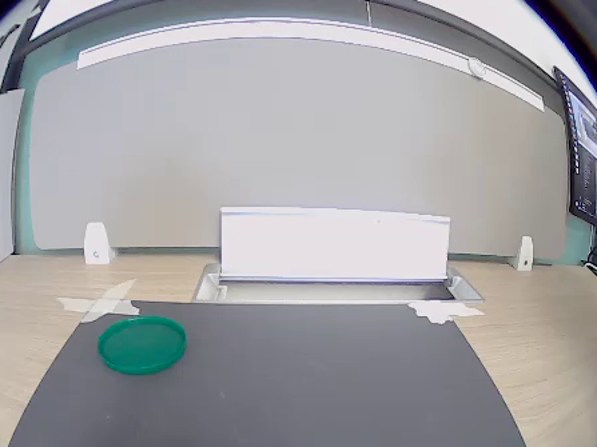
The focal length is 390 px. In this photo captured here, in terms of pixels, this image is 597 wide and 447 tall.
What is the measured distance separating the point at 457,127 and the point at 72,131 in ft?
1.810

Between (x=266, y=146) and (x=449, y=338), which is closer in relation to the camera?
(x=449, y=338)

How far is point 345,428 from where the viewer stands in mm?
219

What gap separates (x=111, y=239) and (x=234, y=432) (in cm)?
37.1

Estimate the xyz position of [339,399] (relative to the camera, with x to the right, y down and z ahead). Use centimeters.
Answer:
(3.2, 12.6, 24.9)

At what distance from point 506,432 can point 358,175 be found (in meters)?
0.371

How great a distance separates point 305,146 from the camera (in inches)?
18.38

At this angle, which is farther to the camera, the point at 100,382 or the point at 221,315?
the point at 221,315

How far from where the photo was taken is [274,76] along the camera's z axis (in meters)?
0.437

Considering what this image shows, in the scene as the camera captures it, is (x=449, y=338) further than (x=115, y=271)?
No

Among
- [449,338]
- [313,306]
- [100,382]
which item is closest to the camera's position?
[100,382]

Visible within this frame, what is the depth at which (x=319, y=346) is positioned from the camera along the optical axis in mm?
317

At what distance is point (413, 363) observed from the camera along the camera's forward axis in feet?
0.957

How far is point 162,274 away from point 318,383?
26.5 cm

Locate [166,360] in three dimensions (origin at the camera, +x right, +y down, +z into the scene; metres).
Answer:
(-0.106, 0.108, 0.274)

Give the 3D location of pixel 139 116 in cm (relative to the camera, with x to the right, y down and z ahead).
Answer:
(-20.5, -15.0, 43.7)

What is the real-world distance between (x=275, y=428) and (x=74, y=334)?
0.225m

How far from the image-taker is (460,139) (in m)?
0.472

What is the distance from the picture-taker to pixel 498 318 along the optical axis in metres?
0.370

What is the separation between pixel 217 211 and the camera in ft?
1.586

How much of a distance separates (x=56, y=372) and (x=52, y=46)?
1.883 feet

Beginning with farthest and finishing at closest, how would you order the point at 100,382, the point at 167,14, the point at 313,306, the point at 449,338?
the point at 167,14 → the point at 313,306 → the point at 449,338 → the point at 100,382

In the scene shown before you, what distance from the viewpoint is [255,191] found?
1.574ft
